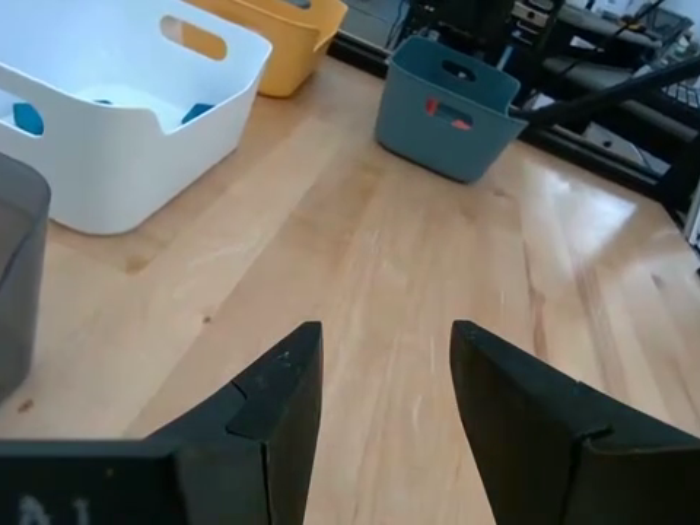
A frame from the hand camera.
Question: Am I right that the surface at (x=568, y=76) is closer to the camera than the surface at (x=569, y=286), or not?
Answer: No.

Question: Compute the depth difference, the surface at (x=680, y=91) minus the surface at (x=435, y=53). Answer in mm.
Answer: 221 mm.

Question: How far from the camera would you say the surface at (x=148, y=145) is? Answer in mm.
Answer: 230 mm.

Question: Tell me if the surface at (x=117, y=381) is farther away than the surface at (x=553, y=449).
Answer: Yes.

Question: How far is the surface at (x=568, y=76) away from the surface at (x=117, y=381)? Answer in mm.
Answer: 960 mm.

